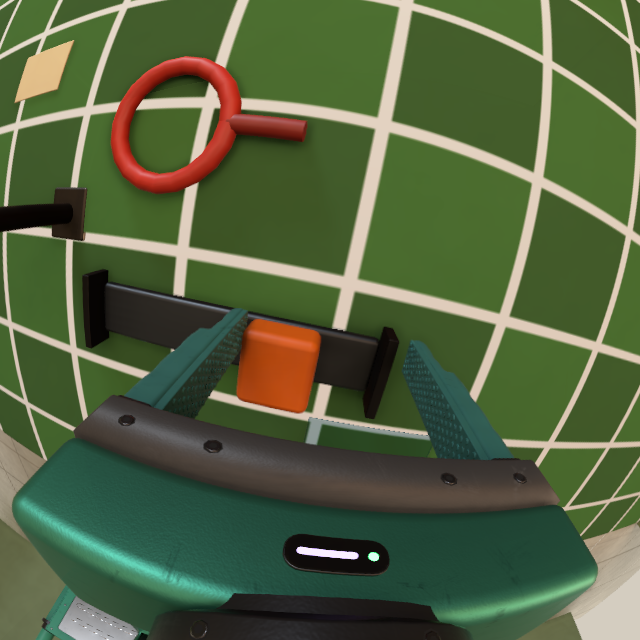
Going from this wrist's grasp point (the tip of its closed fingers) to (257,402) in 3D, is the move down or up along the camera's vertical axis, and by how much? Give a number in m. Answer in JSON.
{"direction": "down", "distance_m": 0.041}

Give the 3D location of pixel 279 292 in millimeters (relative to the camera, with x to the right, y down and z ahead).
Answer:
(-30, -20, 233)

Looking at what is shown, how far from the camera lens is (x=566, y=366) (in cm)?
23.9

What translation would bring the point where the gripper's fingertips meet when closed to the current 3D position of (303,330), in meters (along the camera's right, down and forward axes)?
(-0.016, -0.008, 0.002)

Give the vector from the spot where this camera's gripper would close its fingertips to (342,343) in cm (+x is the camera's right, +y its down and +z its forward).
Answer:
(1.2, 0.3, 2.7)

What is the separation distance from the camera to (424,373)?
166mm

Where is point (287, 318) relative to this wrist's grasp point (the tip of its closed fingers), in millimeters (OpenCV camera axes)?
(-29, -16, 31)

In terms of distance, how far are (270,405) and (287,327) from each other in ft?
0.177

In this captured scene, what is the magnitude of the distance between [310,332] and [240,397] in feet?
0.214

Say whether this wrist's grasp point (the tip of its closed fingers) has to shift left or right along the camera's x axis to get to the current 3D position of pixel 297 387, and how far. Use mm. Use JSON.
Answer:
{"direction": "left", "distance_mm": 19}

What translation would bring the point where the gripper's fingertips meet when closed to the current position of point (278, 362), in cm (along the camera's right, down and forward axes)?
(-3.1, 1.2, -1.2)

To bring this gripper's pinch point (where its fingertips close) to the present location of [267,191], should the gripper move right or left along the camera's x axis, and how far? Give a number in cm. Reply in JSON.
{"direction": "left", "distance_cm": 4.2}

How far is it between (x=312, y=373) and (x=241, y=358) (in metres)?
0.047

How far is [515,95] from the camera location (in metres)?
0.173

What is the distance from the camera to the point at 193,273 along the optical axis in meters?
0.232

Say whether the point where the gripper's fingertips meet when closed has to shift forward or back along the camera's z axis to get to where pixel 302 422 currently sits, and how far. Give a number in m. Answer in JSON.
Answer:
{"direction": "forward", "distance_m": 0.060}

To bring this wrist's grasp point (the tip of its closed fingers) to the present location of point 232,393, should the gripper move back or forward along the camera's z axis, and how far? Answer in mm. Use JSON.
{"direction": "forward", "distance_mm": 55}

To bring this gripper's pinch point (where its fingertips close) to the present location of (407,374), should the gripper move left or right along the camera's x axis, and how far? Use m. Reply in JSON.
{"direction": "right", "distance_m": 0.051}

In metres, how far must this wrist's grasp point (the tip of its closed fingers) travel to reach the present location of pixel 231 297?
0.084

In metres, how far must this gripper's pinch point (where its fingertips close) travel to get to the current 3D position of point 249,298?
0.072
